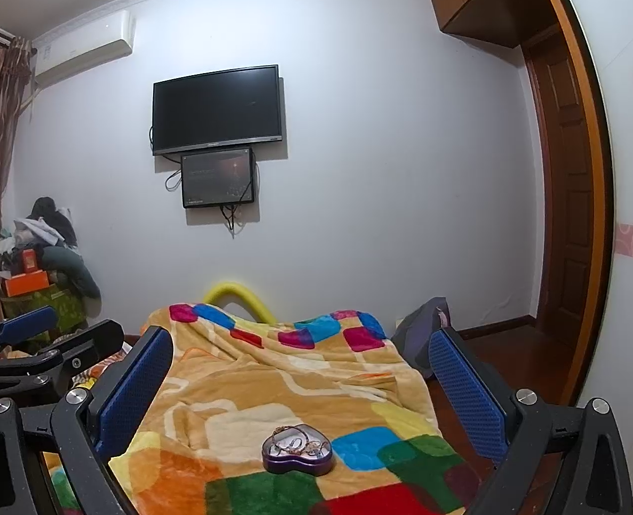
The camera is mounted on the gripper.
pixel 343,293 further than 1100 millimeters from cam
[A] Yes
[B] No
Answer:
A
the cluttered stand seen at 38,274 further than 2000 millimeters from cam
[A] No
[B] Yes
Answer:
A
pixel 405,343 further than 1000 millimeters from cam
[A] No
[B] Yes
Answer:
B
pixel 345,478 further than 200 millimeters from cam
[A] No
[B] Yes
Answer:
B
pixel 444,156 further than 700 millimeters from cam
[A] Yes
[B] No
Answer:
A
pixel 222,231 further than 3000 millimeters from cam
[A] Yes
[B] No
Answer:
B
